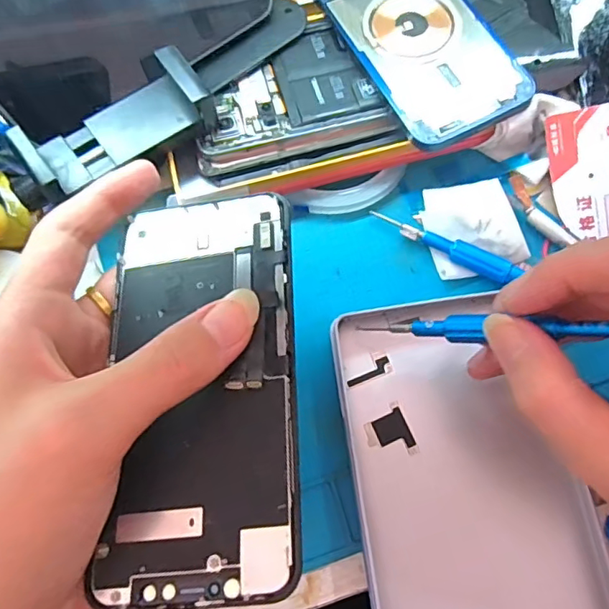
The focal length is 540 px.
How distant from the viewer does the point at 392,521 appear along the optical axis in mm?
238

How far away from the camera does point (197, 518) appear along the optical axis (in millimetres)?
179

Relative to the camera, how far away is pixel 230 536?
0.174 metres

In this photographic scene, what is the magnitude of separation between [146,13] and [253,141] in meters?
0.078

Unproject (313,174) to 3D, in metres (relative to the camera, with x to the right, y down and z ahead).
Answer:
(0.006, -0.068, 0.276)

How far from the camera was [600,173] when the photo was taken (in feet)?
0.849

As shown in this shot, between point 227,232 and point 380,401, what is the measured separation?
0.344ft

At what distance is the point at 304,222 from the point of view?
0.279 metres

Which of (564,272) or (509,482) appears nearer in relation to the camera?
(564,272)

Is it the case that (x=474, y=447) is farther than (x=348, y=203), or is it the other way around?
(x=348, y=203)

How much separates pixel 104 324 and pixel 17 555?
8.6 centimetres

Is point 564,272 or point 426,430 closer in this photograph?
point 564,272

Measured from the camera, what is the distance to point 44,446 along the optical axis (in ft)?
0.511

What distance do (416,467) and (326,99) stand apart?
18.9 centimetres

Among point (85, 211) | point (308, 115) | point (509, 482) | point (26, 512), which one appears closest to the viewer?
point (26, 512)

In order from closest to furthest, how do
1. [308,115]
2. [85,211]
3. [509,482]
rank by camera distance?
[85,211] < [509,482] < [308,115]

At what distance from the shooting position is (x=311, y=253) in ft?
0.898

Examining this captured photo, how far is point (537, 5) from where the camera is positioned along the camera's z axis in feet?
0.906

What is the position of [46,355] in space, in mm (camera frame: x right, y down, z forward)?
(-81, 15, 181)

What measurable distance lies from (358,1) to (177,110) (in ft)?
0.385

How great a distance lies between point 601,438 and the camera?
167 millimetres

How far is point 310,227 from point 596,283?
0.150 m

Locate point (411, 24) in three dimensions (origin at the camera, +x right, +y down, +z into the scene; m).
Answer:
(0.058, -0.150, 0.276)
